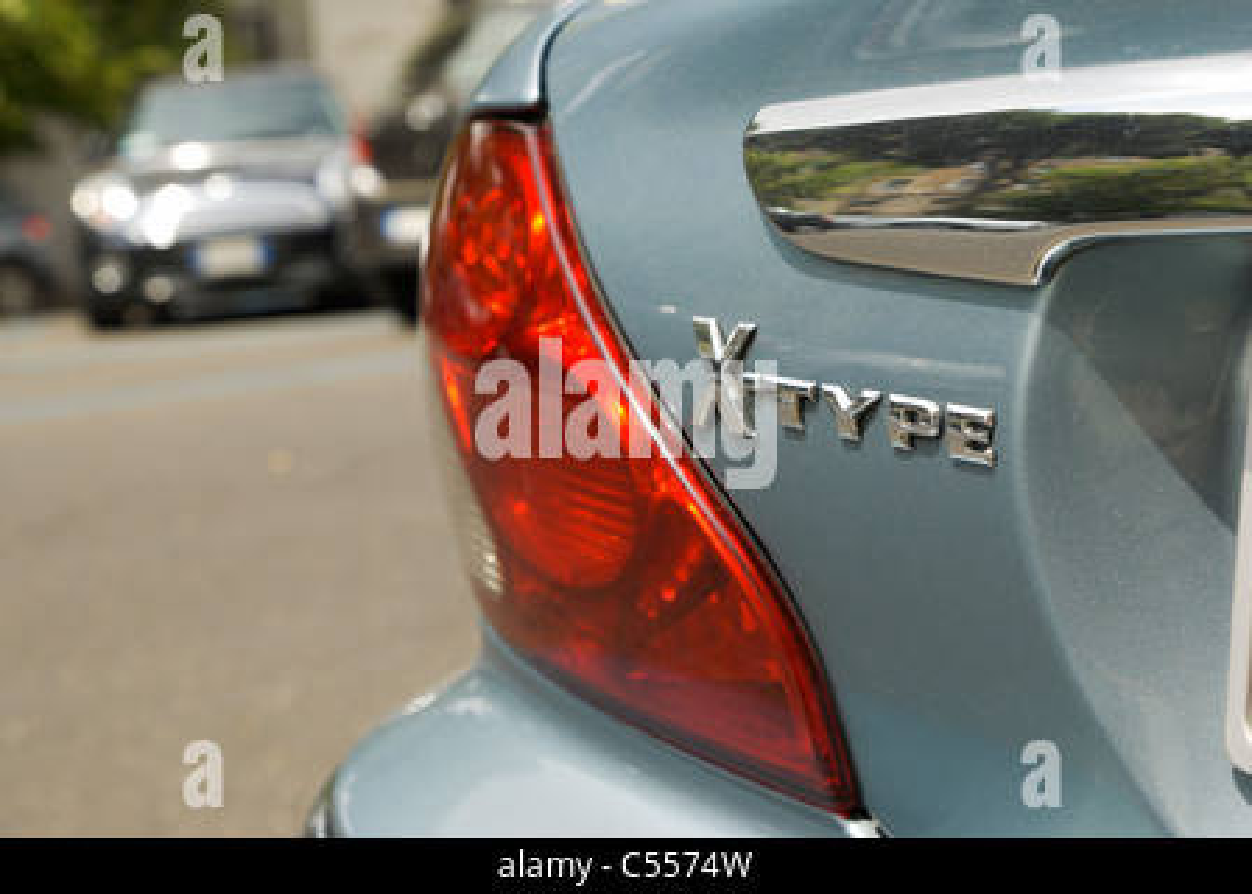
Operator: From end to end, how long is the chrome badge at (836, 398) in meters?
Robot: 0.15
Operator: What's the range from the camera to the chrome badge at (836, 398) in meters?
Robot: 1.23
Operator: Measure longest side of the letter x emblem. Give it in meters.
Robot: 0.06
